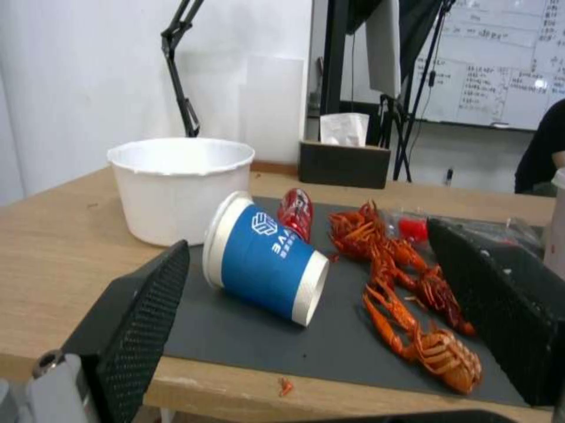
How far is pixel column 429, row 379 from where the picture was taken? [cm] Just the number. 24.7
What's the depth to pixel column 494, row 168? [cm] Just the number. 264.4
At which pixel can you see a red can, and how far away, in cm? column 296, row 212, 37.3cm
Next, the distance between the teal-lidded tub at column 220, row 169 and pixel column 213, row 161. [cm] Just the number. not in frame
